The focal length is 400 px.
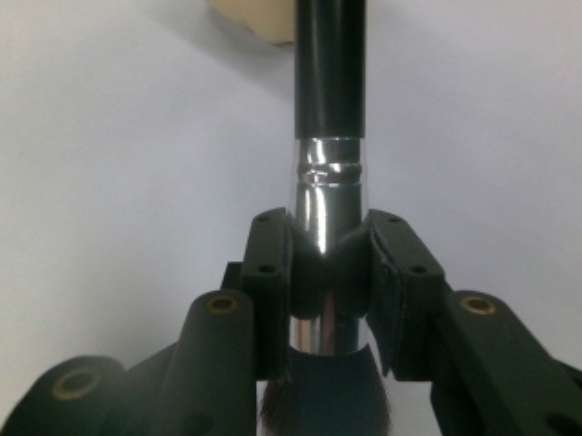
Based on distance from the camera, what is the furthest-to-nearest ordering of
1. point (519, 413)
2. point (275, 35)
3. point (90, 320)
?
1. point (275, 35)
2. point (90, 320)
3. point (519, 413)

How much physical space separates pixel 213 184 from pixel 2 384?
0.125 meters

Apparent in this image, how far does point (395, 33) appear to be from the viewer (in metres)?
0.222

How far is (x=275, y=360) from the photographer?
0.238ft

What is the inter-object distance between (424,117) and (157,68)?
15.2cm

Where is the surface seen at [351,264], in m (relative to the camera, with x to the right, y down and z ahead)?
(0.012, 0.009, 0.080)

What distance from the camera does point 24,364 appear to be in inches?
6.68

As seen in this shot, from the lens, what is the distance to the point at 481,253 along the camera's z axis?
170 mm

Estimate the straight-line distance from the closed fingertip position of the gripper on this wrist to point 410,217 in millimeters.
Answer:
81

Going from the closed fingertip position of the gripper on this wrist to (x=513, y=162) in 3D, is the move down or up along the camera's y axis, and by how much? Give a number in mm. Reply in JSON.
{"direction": "up", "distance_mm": 32}

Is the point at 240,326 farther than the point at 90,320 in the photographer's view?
No

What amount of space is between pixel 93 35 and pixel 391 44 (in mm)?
181

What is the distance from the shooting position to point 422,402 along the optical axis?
0.146m

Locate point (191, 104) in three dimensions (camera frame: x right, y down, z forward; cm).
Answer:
(-5.4, -6.2, 21.5)

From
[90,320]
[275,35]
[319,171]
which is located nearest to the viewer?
[319,171]

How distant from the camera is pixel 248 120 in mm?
208

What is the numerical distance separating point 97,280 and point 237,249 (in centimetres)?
6.6

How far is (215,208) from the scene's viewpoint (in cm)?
19.0

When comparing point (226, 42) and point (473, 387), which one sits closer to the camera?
point (473, 387)

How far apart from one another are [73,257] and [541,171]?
222mm

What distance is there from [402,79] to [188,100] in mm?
116

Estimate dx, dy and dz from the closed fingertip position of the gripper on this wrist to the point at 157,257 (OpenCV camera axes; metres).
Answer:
(-0.071, 0.012, 0.070)

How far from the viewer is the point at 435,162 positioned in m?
0.188

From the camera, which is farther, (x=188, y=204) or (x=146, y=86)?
(x=146, y=86)

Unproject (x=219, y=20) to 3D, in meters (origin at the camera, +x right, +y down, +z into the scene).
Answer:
(-0.044, -0.120, 0.238)

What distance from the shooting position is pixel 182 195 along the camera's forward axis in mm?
194

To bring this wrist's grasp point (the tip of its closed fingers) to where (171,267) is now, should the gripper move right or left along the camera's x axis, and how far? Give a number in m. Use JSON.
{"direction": "left", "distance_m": 0.063}
